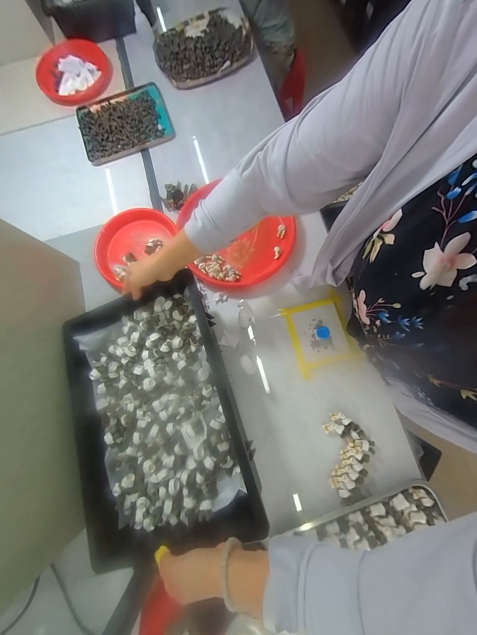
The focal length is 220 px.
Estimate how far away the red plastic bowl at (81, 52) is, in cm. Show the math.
Endpoints: (35, 73), (112, 73)
Physical size ≈ 23.9 cm
Apparent size = 112 - 35 = 77 px
Depth = focal length × physical size / apparent size = 220 × 23.9 / 77 = 68.3 cm
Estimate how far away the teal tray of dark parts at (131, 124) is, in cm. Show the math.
Endpoints: (82, 140), (167, 109)
Physical size ≈ 27.2 cm
Apparent size = √((167 - 82)² + (140 - 109)²) = 90 px
Depth = focal length × physical size / apparent size = 220 × 27.2 / 90 = 66.5 cm
